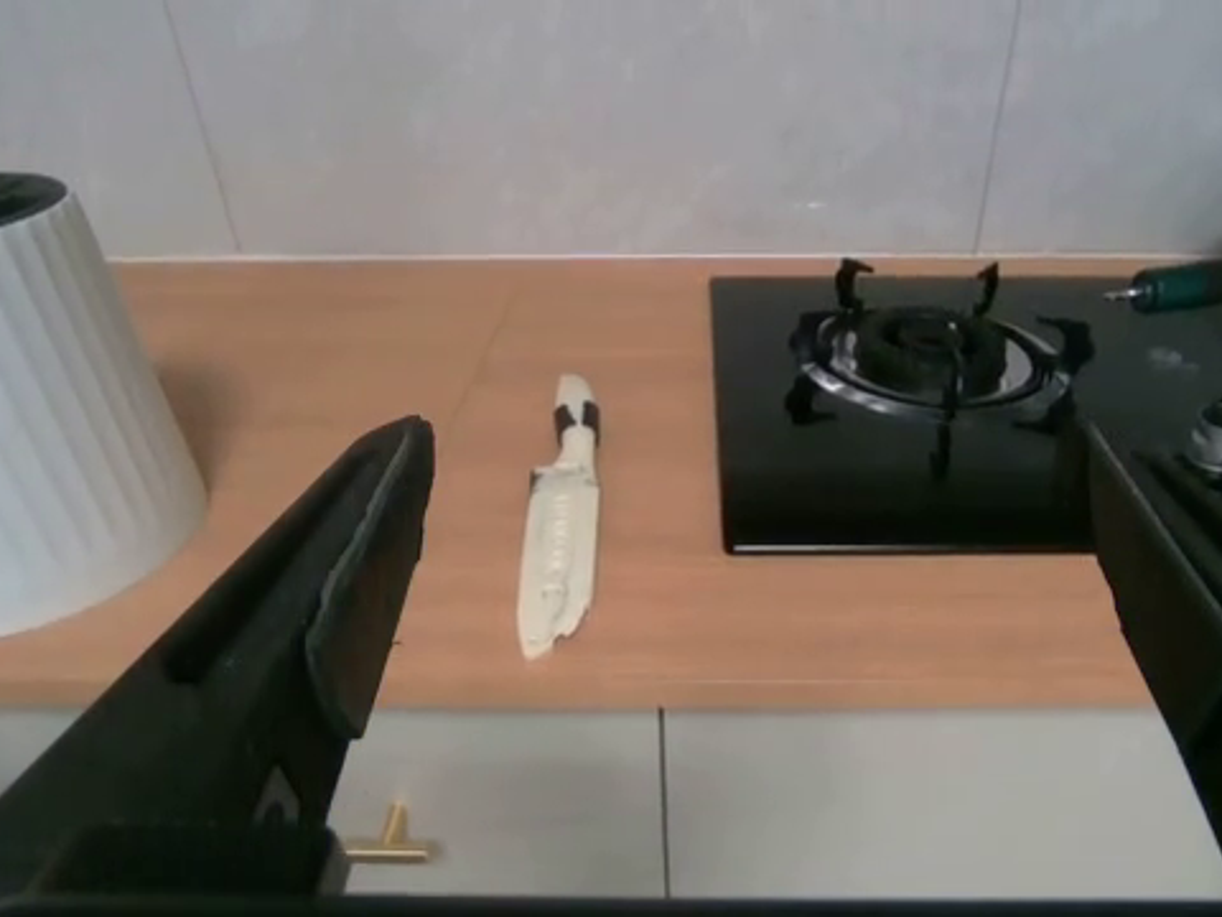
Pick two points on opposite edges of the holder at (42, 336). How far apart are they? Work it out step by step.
Real size ≈ 24.0 cm
Endpoints: (42, 177), (42, 625)
Apparent size = 625 − 177 = 448 px
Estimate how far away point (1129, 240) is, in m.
0.865
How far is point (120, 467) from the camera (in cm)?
46.1
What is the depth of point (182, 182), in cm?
82.1
